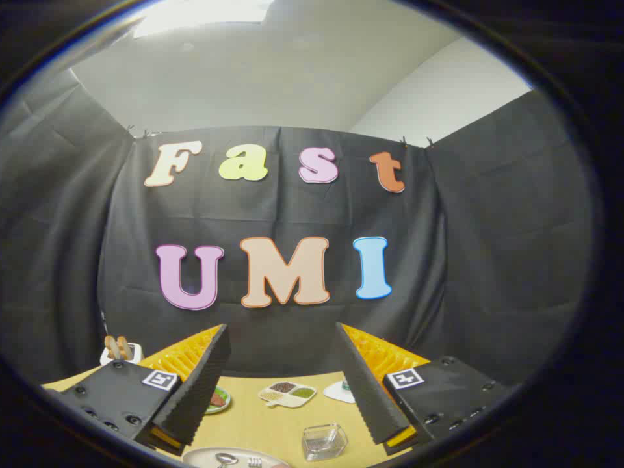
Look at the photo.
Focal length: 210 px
true distance the white divided tray at <287, 394> to point <396, 110> - 2.07 m.
point <440, 230>/point <411, 335> closer to camera - Point <411, 335>.
point <447, 281> to point <163, 123> straight line - 2.90 m.
